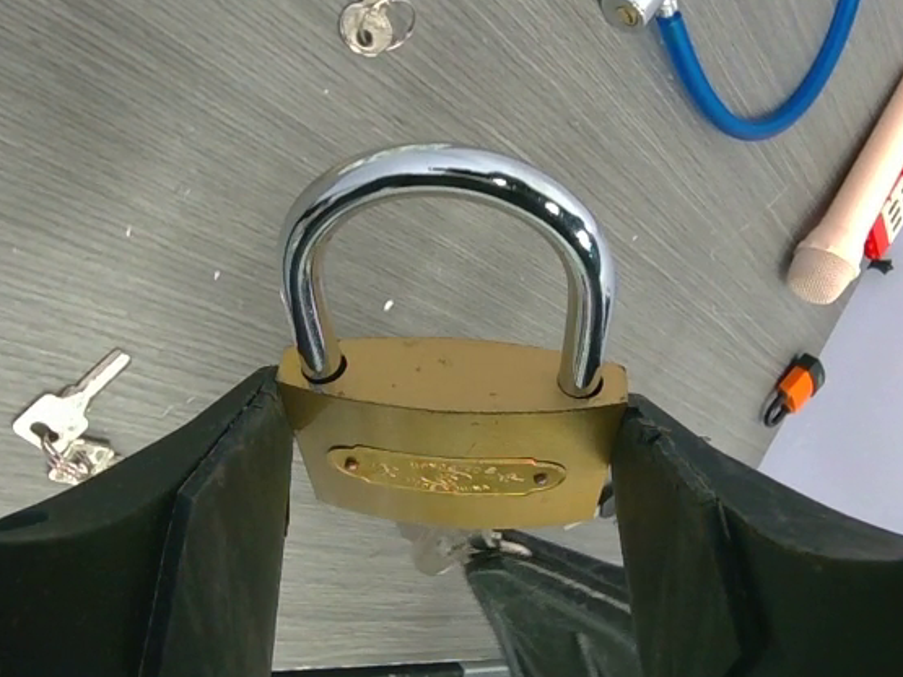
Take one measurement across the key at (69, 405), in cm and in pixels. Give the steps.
Physical span ~ 4.1 cm
Edge pixels: (31, 444), (122, 353)
Apparent span = sqrt((122 - 31)**2 + (444 - 353)**2) = 129 px
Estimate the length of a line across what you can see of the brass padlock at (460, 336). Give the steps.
Physical span ~ 5.7 cm
Edge pixels: (295, 336), (606, 336)
Apparent span = 606 - 295 = 311 px
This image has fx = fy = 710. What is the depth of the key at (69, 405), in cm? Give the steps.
Distance = focal length * physical span / apparent span = 710 * 4.1 / 129 = 22.6 cm
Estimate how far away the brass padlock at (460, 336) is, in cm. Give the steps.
Distance = focal length * physical span / apparent span = 710 * 5.7 / 311 = 13.0 cm
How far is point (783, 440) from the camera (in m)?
0.719
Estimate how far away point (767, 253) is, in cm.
53.9
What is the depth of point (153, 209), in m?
0.234
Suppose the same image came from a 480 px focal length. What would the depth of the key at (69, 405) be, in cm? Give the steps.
Distance = focal length * physical span / apparent span = 480 * 4.1 / 129 = 15.3 cm
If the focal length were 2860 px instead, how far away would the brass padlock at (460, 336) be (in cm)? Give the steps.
Distance = focal length * physical span / apparent span = 2860 * 5.7 / 311 = 52.4 cm
